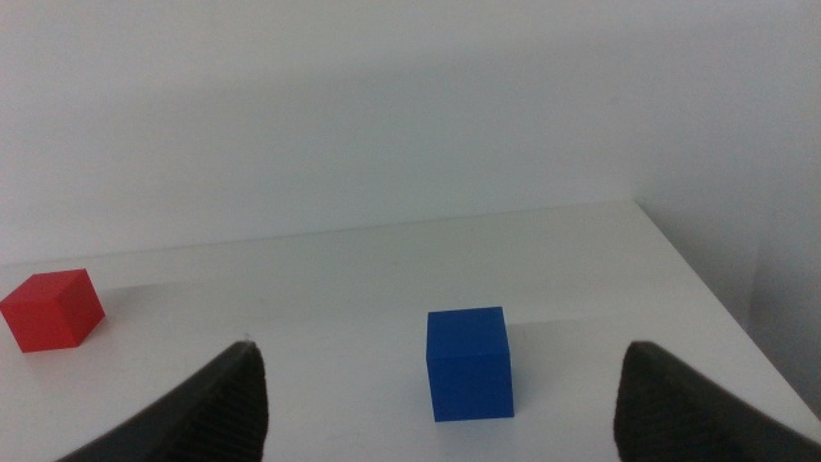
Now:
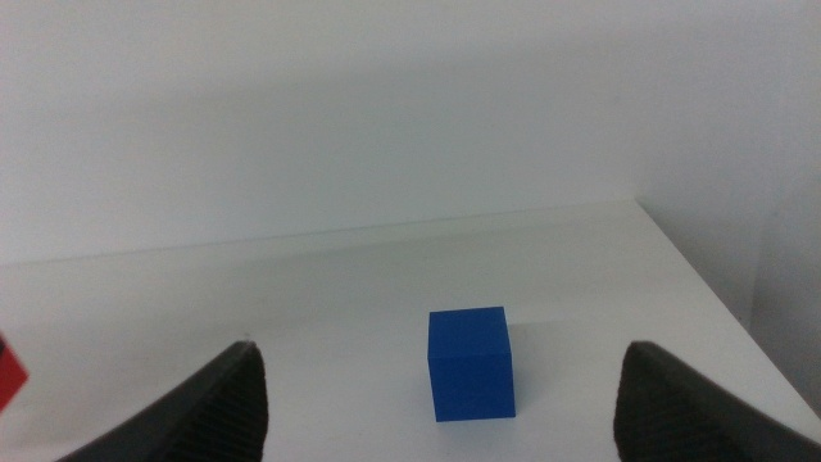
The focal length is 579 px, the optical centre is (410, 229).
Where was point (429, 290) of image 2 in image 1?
[427, 290]
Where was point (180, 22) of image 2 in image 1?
[178, 21]
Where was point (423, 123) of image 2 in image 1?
[422, 123]
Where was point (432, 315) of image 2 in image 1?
[431, 315]
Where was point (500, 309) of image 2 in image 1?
[499, 310]
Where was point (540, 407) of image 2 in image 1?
[539, 407]
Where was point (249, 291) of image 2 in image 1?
[247, 291]
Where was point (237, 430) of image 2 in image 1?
on the gripper
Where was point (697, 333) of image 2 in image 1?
[695, 332]
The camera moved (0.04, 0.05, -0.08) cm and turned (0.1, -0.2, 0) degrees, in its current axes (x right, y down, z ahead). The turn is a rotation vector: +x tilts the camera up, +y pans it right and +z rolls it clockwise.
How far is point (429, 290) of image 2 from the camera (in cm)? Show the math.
Match in image 1: (427, 290)
Lens distortion: small
Without the rotation = (427, 290) rotated by (-0.1, 0.2, 0) degrees = (429, 291)
Disparity in y = 291 − 290 = 1 px, too small to triangulate
Depth by eye ≈ 52.2 cm
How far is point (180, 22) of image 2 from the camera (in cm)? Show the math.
Match in image 1: (178, 21)
Lens distortion: small
Without the rotation = (178, 21) rotated by (-0.1, 0.2, 0) degrees = (180, 22)
Disparity in x = 180 − 180 = 0 px, too small to triangulate
Depth by eye ≈ 58.4 cm
